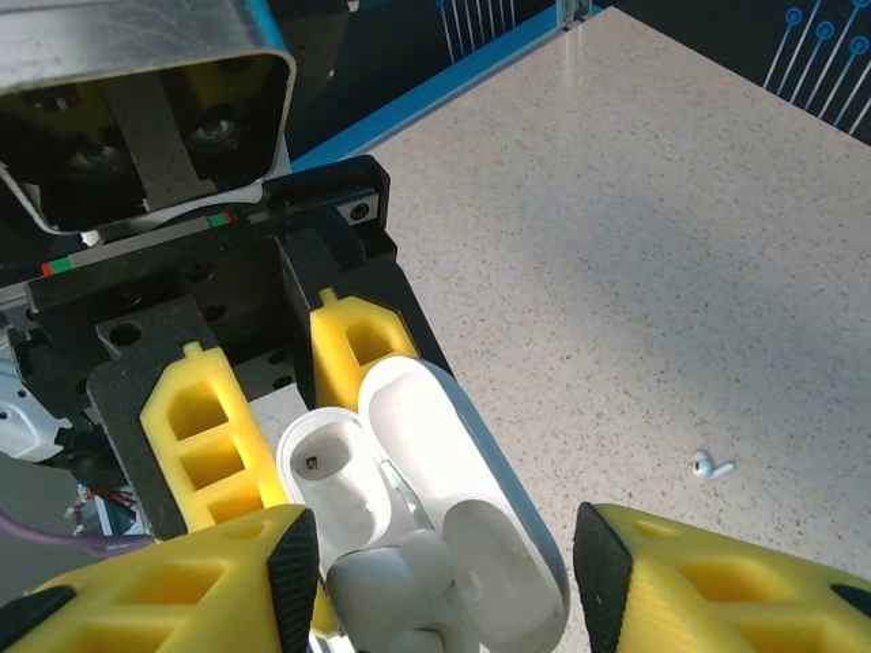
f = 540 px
How far left or right should I steer the arm to line up with the earbud seen at (705, 468)? Reply in plain English. Roughly 0.220 m to the right for the earbud seen at (705, 468).
Given the gripper's current pointing direction, how far ahead of the fingertips is the earbud seen at (705, 468)? Reply in plain English. The earbud seen at (705, 468) is 0.277 m ahead.
